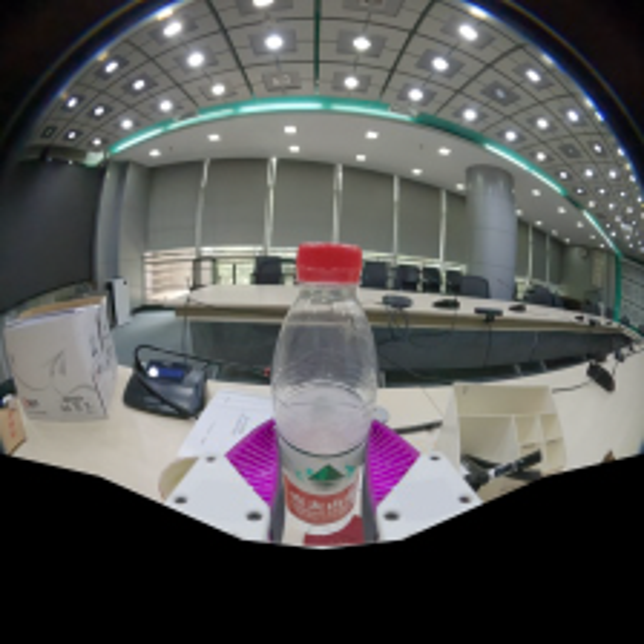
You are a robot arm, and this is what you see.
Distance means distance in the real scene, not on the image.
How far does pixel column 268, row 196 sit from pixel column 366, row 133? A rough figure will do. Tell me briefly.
~7 ft
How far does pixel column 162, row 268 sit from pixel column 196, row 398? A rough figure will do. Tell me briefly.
~16 ft
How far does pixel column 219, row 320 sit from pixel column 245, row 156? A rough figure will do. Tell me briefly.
~13 ft
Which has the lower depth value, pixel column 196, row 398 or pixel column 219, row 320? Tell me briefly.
Closer: pixel column 196, row 398
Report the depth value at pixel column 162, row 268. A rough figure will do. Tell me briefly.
Roughly 14 ft.
